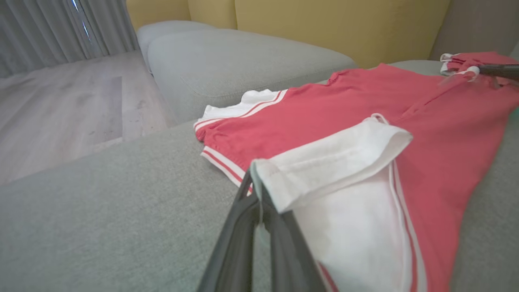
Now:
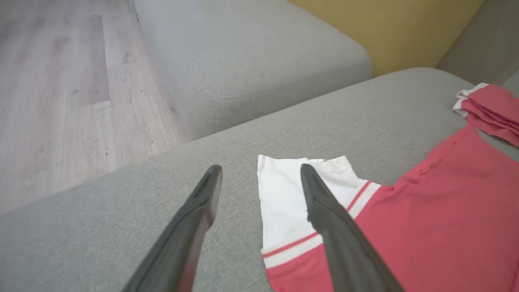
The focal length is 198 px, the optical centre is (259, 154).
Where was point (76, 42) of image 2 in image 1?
[97, 97]
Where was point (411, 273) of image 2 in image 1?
[424, 175]
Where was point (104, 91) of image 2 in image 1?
[117, 131]
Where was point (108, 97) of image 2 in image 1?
[120, 135]
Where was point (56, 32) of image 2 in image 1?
[81, 91]
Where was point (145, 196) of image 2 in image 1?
[130, 150]
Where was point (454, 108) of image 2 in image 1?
[441, 70]
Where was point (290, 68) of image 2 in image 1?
[279, 71]
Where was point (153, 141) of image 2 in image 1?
hidden
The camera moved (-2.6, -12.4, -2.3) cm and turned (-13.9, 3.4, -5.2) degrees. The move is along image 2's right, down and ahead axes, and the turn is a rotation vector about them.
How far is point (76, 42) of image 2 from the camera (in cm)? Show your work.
Match in image 1: (97, 97)
Lens distortion: too large to triangulate
Depth ≈ 118.9 cm
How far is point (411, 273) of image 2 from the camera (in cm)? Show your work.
Match in image 1: (424, 175)
Lens distortion: too large to triangulate
Depth ≈ 18.1 cm
